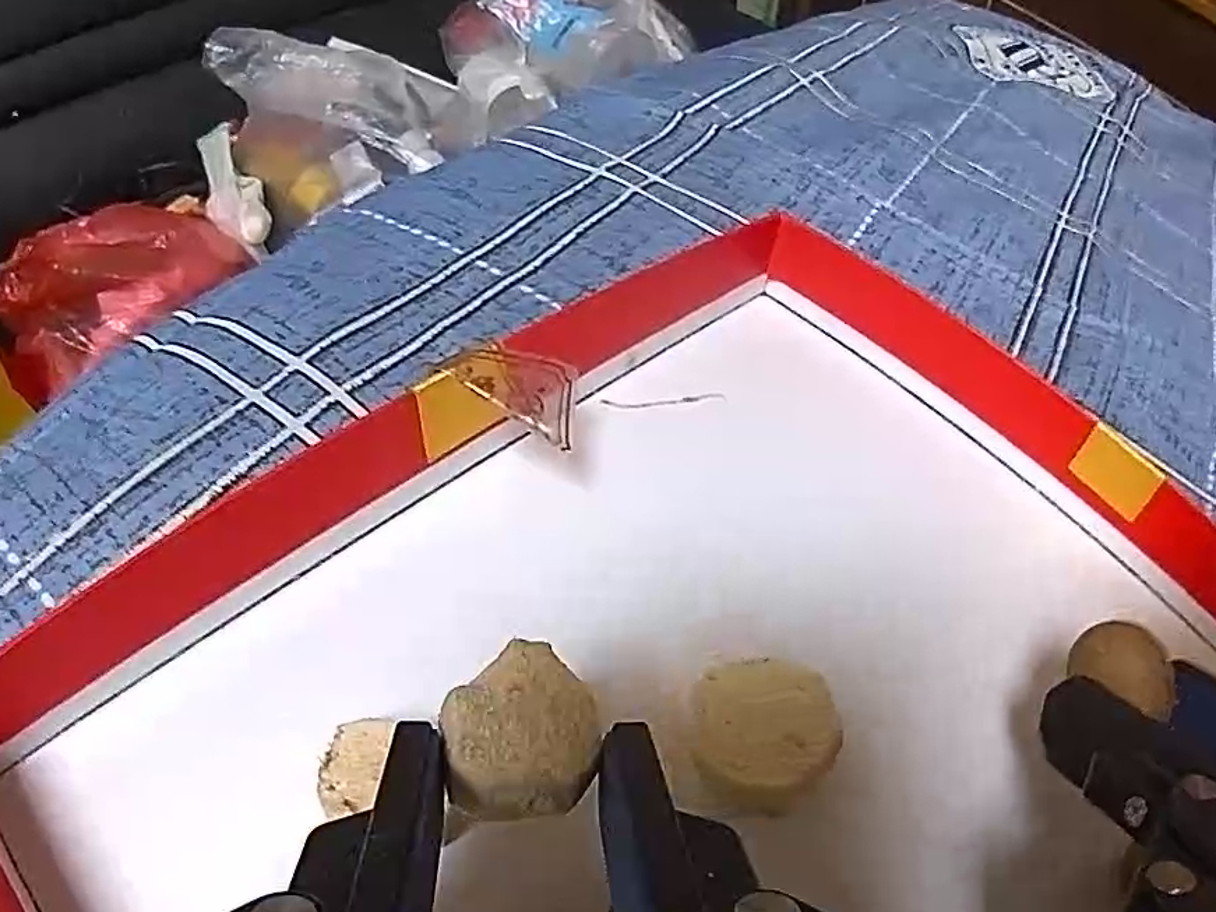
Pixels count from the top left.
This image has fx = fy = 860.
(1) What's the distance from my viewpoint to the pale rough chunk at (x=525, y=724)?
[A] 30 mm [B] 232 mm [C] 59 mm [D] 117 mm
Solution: D
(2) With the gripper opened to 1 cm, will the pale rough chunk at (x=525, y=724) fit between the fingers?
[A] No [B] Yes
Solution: A
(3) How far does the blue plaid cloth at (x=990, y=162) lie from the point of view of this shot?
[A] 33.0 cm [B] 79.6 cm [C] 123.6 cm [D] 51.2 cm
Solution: A
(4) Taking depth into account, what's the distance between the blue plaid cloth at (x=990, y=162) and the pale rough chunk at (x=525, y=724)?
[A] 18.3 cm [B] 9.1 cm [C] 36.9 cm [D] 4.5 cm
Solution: C
